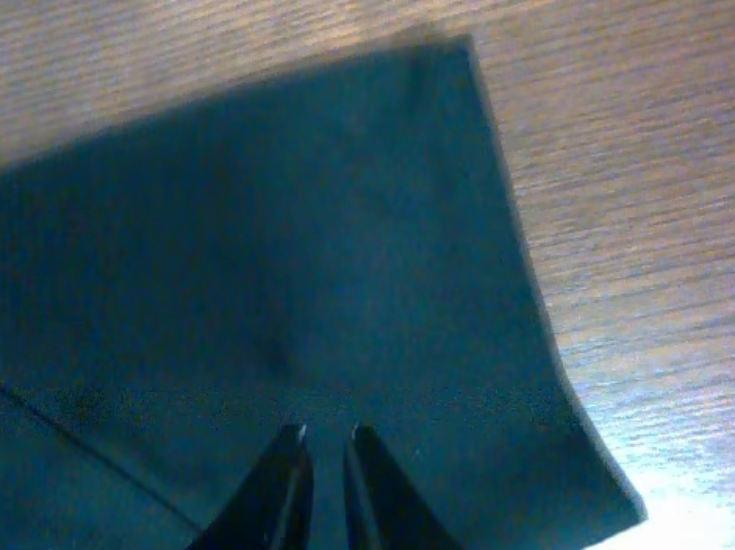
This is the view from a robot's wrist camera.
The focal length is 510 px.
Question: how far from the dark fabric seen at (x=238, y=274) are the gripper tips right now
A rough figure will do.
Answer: about 2 inches

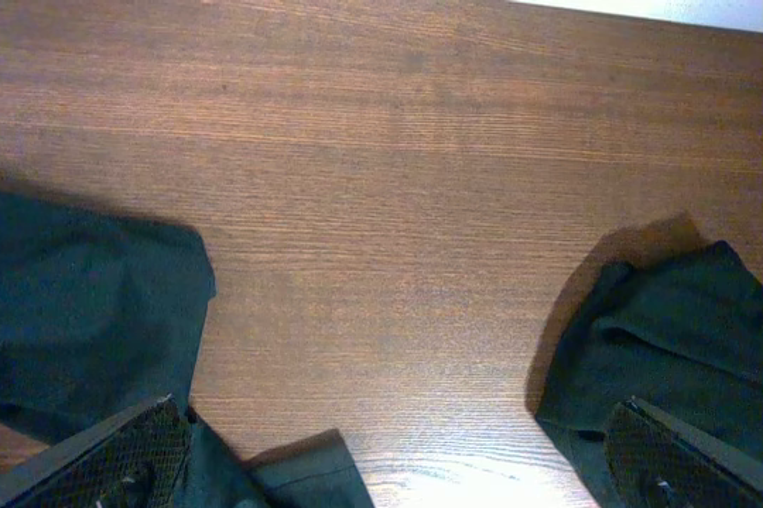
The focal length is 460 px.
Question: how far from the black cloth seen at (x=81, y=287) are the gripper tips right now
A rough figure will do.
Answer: about 13 inches

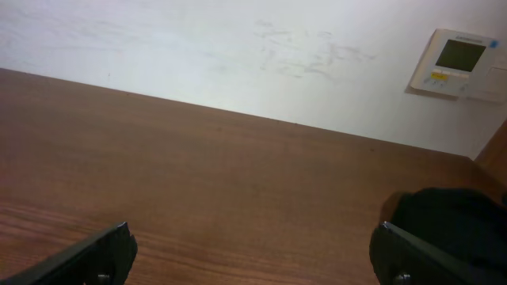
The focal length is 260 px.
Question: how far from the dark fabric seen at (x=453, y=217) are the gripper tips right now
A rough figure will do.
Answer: about 14 inches

